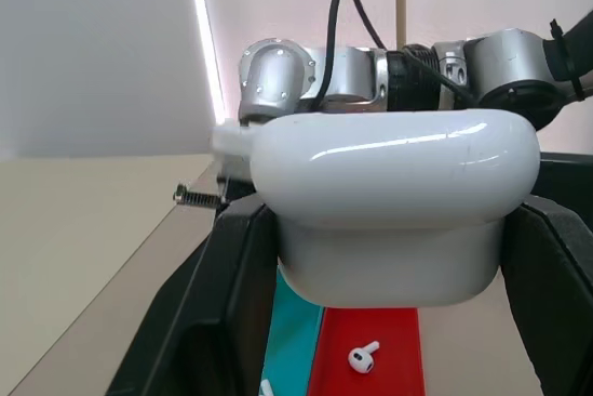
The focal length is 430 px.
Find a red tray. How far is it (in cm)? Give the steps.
Location: (339, 392)
Opposite edges: (312, 366), (421, 366)
Apparent size = 421 − 312 = 109 px
Actual size ≈ 7.4 cm
Depth = focal length × actual size / apparent size = 430 × 7.4 / 109 = 29.2 cm
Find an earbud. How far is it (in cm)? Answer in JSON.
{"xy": [361, 361], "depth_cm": 28.7}
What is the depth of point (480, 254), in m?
0.089
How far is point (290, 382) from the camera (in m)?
0.281
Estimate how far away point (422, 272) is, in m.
0.092
